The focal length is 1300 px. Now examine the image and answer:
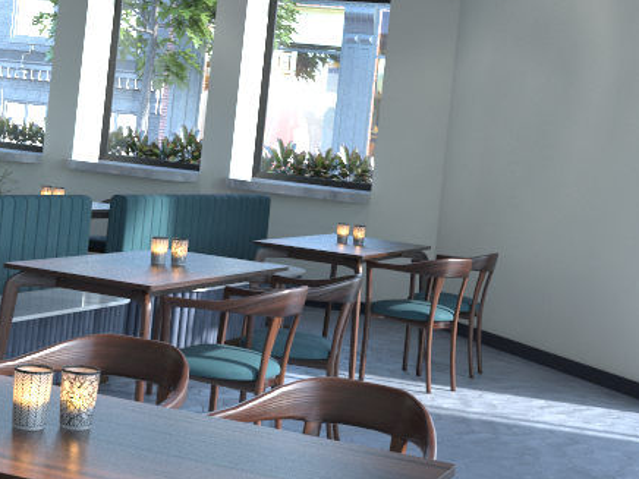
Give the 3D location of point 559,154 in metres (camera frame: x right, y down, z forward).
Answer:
(1.68, -0.60, 9.13)

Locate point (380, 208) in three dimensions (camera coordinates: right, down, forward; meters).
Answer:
(0.50, -0.26, 10.78)

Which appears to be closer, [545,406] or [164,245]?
[164,245]

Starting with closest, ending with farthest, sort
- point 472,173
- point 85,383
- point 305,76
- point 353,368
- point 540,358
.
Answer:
1. point 85,383
2. point 353,368
3. point 540,358
4. point 472,173
5. point 305,76

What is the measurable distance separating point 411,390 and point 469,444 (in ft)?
4.17

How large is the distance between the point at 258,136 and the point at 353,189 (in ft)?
3.43

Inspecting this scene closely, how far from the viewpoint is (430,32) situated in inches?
416

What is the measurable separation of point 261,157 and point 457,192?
2125 millimetres

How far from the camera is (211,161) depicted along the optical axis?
11308 mm

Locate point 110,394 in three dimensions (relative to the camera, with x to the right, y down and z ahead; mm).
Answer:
(-1060, 783, 6652)

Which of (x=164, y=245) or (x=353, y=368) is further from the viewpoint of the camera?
(x=353, y=368)

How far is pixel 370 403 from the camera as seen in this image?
3327 millimetres

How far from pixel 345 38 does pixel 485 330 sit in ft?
9.95

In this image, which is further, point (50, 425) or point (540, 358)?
point (540, 358)

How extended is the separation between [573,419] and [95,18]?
21.2ft

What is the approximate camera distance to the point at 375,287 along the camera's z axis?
10.8 m

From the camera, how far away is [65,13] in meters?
11.8

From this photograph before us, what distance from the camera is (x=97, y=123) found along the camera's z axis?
12.1m

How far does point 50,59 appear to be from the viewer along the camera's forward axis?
1242 centimetres

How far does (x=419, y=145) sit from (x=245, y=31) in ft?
6.13

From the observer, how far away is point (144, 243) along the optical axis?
791 centimetres

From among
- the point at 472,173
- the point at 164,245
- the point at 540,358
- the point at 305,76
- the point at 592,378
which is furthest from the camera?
the point at 305,76

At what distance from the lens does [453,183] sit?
1042 cm
